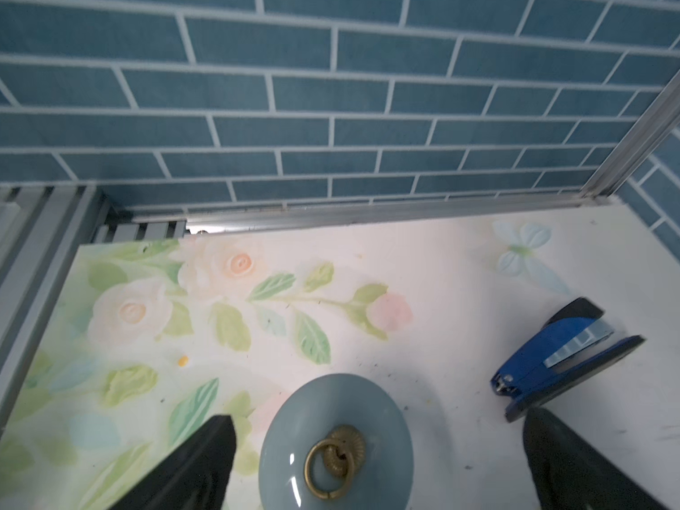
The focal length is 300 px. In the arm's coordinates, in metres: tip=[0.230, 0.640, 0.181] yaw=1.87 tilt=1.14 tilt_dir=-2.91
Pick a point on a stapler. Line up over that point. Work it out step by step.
Stapler: pixel (577, 344)
Where the gripper would land: (335, 470)
Error right in the image ≈ 0.218 m
Error up in the image ≈ 0.094 m
Image right, in the arm's axes = (cos(yaw), sin(yaw)) = (cos(1.87), sin(1.87)) = (-0.295, 0.956)
Image up, in the arm's axes = (-sin(yaw), cos(yaw)) = (-0.956, -0.295)
Move = error right × image right + error up × image up = 0.218 × (-0.295, 0.956) + 0.094 × (-0.956, -0.295) = (-0.154, 0.181) m
New position = tip + move = (0.230, 0.640) + (-0.154, 0.181) = (0.076, 0.821) m
Length of the move = √((-0.154)² + 0.181²) = 0.238 m
Lined up already (within 0.02 m)? 0.238 ≥ 0.02, so no
